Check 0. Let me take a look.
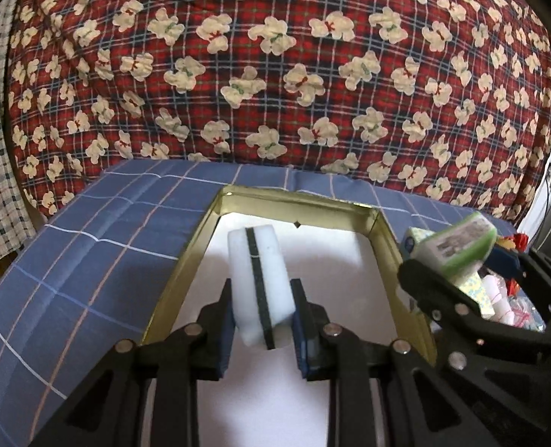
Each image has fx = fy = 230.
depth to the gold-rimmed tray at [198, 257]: 8.3 inches.
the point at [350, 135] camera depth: 15.6 inches.
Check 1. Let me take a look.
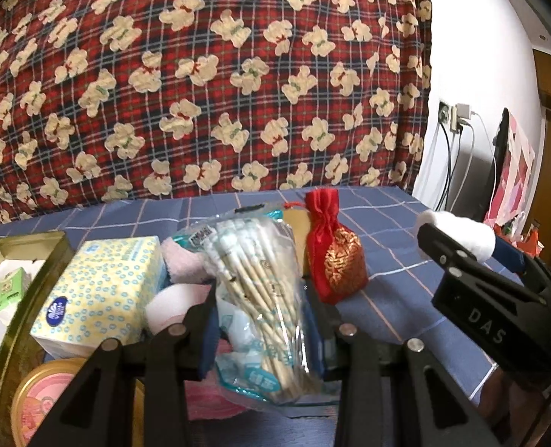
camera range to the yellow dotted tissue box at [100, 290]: 5.0 inches.
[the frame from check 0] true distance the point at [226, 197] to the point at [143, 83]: 11.8 inches.
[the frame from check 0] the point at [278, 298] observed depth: 3.8 inches.
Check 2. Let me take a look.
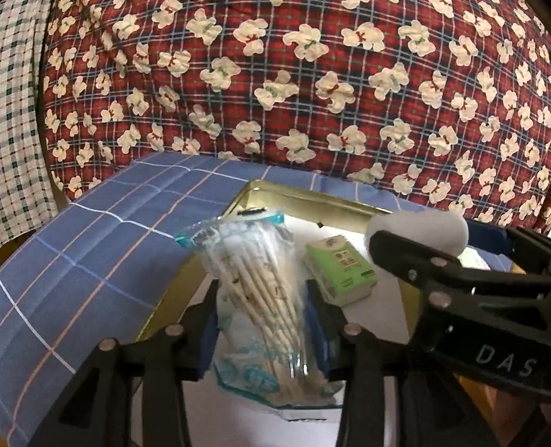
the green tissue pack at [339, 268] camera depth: 7.7 inches.
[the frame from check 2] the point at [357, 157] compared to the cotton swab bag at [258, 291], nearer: The cotton swab bag at [258, 291].
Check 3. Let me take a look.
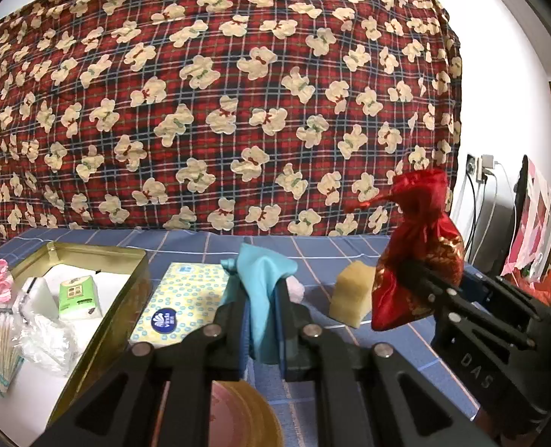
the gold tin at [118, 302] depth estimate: 6.5 inches.
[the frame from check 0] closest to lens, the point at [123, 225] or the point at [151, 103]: The point at [123, 225].
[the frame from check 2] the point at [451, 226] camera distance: 4.6 inches.
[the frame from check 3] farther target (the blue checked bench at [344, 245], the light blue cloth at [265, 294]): The blue checked bench.
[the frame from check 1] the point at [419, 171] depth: 22.2 inches.
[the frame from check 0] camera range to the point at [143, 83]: 12.6 inches.
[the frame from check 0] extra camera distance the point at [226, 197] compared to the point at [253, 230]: 5.5 inches.
